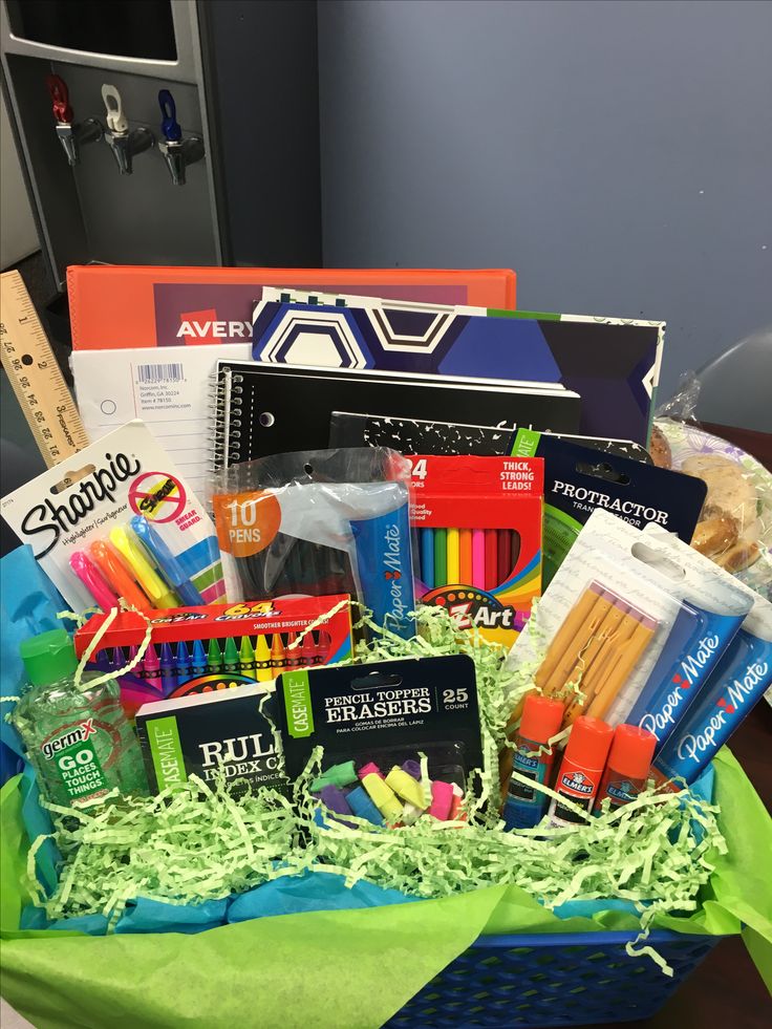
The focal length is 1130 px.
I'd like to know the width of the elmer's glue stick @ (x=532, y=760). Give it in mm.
20mm
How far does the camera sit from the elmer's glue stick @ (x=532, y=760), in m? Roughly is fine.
0.55m
